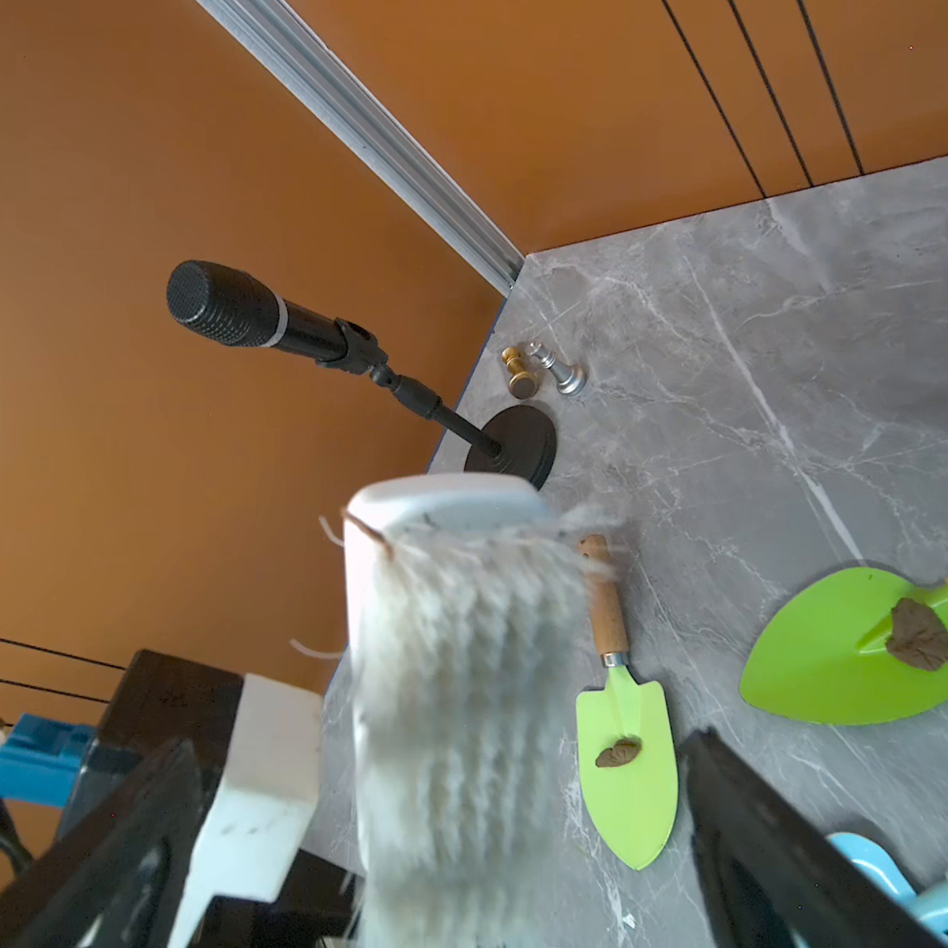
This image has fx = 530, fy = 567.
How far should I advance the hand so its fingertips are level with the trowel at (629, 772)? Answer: 160 millimetres.
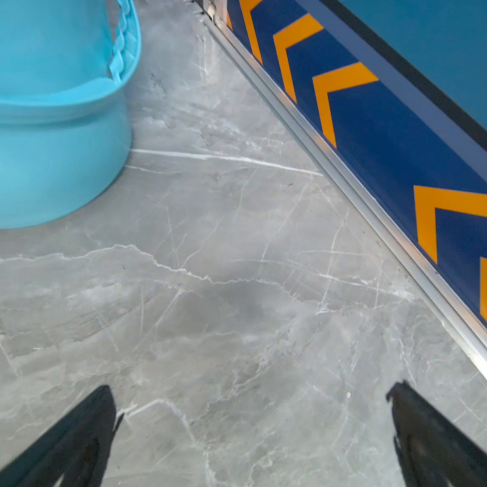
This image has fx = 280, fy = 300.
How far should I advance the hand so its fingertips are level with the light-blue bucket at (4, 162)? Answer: 92 millimetres.
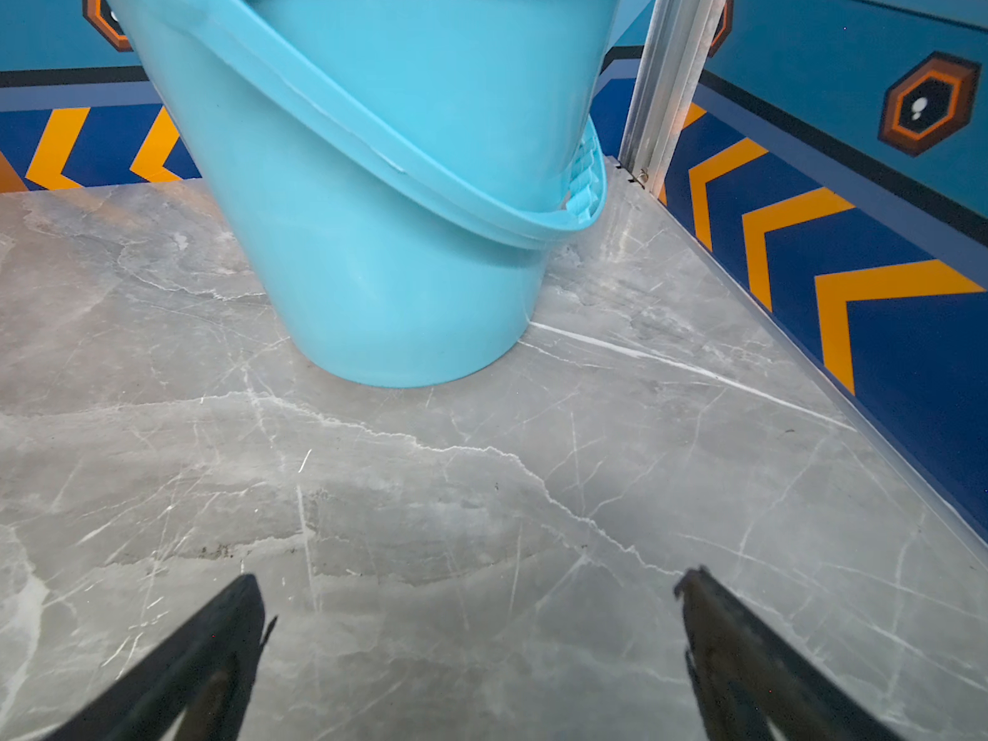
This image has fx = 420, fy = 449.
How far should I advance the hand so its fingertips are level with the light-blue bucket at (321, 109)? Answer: 47 millimetres.
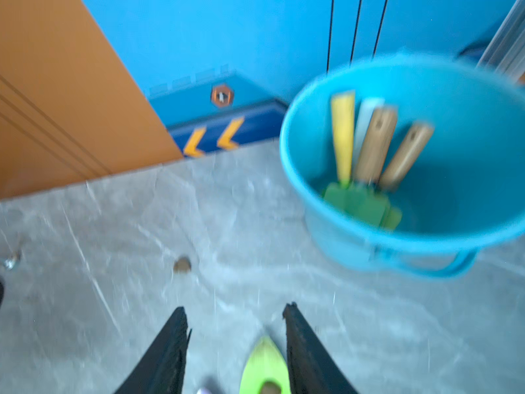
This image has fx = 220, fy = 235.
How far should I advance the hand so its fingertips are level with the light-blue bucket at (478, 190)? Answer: 133 millimetres.
